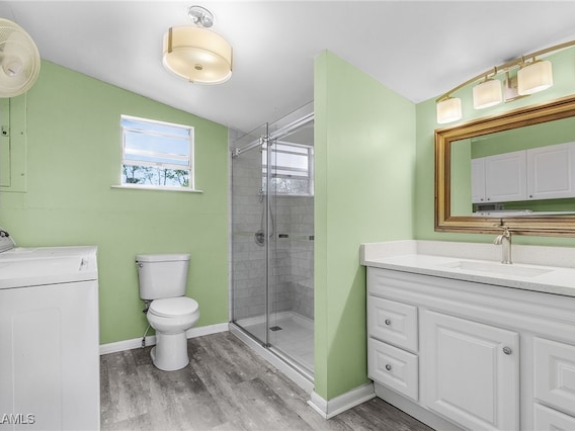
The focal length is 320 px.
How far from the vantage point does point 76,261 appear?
5.42ft

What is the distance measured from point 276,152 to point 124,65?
133cm

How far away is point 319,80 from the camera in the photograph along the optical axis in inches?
74.3

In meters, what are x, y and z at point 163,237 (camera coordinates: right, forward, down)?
(-1.15, 2.95, 0.20)

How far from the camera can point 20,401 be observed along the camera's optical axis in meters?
1.20

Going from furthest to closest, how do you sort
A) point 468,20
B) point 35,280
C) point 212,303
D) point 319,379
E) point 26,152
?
point 212,303
point 26,152
point 319,379
point 468,20
point 35,280

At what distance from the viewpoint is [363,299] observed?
2.05 metres

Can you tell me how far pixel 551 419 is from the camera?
125 centimetres

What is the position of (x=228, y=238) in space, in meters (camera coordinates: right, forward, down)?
(-0.62, 3.30, 0.24)

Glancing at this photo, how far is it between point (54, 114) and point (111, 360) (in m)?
2.03

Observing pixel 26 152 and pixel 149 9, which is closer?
pixel 149 9

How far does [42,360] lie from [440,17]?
2.30 meters

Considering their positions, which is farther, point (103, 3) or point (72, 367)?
point (103, 3)

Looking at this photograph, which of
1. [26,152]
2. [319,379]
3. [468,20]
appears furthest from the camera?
[26,152]

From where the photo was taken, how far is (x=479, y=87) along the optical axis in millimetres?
1919

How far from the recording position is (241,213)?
3.19 meters

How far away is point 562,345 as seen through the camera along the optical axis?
4.02 ft

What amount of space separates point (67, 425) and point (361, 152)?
201 centimetres

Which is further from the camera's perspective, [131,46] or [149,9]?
[131,46]

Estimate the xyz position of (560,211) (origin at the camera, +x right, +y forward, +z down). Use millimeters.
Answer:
(1488, 1715, -19)

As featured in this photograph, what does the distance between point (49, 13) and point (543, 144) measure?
9.83ft

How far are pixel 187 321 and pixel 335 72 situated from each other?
2007 millimetres

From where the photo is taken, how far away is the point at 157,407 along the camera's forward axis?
193 centimetres
